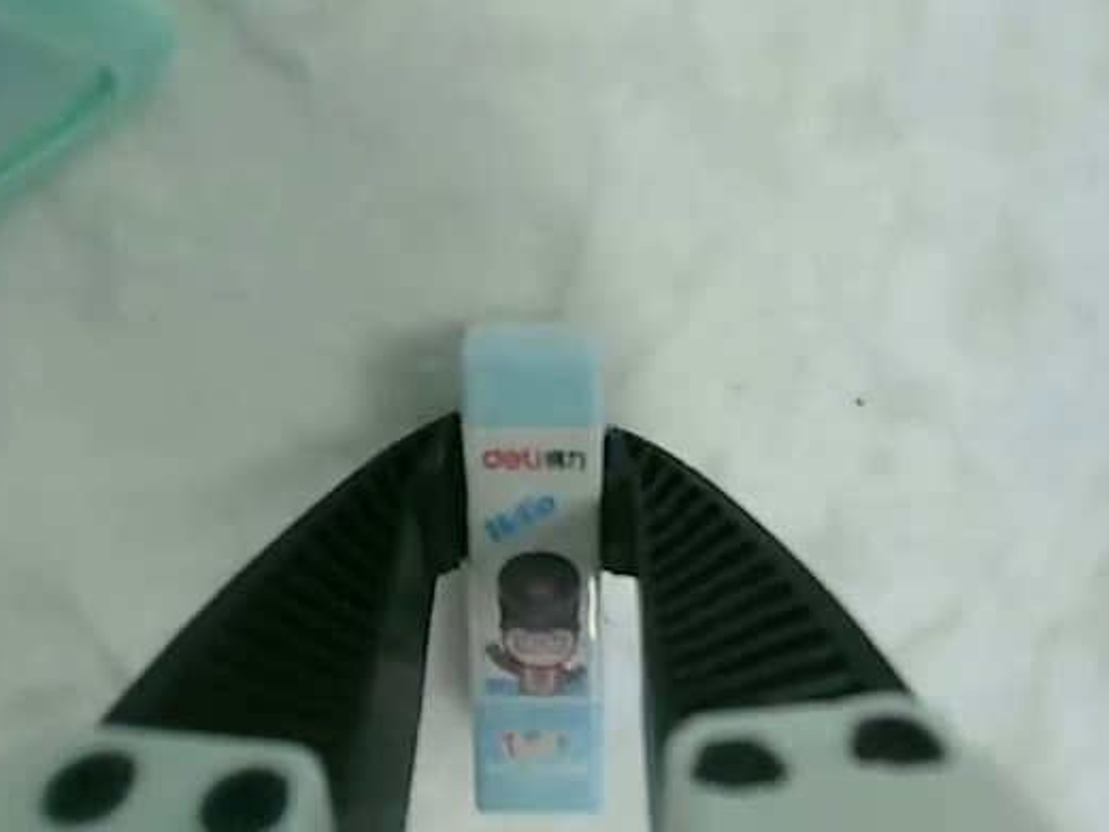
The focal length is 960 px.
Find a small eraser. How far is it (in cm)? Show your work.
Pixel: (533, 375)
Edge pixels: (467, 568), (597, 568)
Apparent span = 597 - 467 = 130 px
Actual span ≈ 1.6 cm
Depth = focal length · actual span / apparent span = 960 · 1.6 / 130 = 11.8 cm
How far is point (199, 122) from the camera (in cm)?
11.9
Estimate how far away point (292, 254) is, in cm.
12.2
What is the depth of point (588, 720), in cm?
12.6
